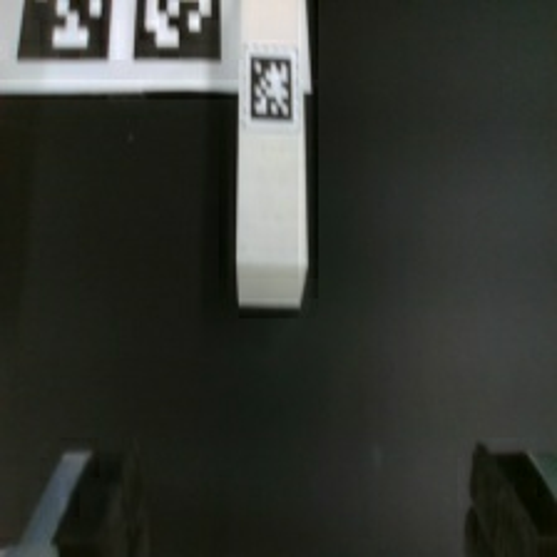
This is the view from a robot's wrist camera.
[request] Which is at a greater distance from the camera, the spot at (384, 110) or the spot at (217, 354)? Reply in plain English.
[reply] Looks like the spot at (384, 110).
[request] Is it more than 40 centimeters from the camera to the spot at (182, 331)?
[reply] nope
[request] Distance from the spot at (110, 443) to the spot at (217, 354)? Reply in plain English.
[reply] Roughly 5 centimeters.
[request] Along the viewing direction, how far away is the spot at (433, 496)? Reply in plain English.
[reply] The depth is 18 centimeters.
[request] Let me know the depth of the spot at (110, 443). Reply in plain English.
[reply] That's 17 centimeters.
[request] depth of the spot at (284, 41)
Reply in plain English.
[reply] 19 centimeters from the camera.
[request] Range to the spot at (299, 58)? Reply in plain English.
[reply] Roughly 19 centimeters.
